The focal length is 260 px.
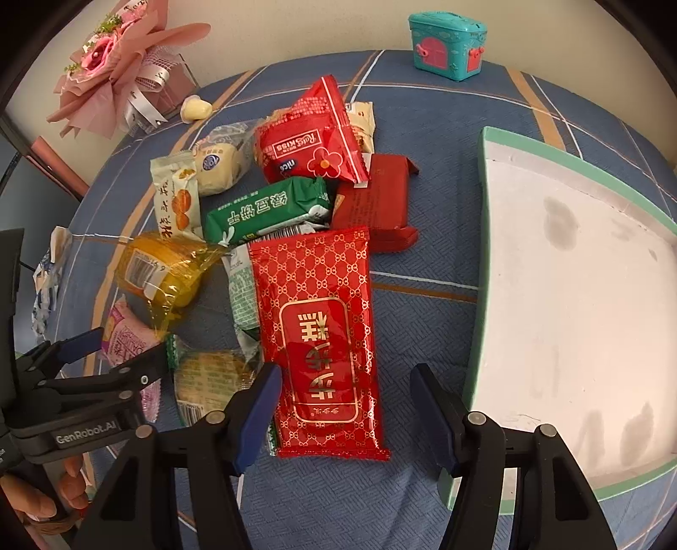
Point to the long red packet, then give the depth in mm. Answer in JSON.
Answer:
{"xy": [322, 330], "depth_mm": 115}

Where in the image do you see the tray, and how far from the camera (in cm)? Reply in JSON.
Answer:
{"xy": [478, 339], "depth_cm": 10.5}

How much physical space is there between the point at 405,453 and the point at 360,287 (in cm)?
8.9

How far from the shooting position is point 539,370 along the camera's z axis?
0.364 ft

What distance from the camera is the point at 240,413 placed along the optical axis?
2.98 inches

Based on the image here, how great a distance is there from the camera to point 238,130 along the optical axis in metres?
0.168

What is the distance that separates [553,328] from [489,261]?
6.5 centimetres

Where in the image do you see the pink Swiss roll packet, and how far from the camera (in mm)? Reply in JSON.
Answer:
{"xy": [123, 334], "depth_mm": 136}

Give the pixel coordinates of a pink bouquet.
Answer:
(114,68)

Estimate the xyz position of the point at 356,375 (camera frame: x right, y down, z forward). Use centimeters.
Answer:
(0.6, 3.5, 11.4)

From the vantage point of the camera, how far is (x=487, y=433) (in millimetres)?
61

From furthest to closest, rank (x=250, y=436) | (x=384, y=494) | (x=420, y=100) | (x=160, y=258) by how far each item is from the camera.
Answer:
(x=420, y=100) > (x=160, y=258) > (x=384, y=494) > (x=250, y=436)

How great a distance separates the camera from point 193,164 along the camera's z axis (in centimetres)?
14.9

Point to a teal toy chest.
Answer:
[449,47]

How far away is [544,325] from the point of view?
11.7 centimetres

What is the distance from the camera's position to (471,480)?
4.5 cm

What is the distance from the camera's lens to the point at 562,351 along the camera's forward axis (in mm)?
110

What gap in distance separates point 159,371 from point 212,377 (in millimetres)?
42

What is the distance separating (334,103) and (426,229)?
0.096 meters

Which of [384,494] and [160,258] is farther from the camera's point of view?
[160,258]

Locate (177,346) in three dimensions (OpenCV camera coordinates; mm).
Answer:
(-101, 29, 133)

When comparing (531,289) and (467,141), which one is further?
(467,141)
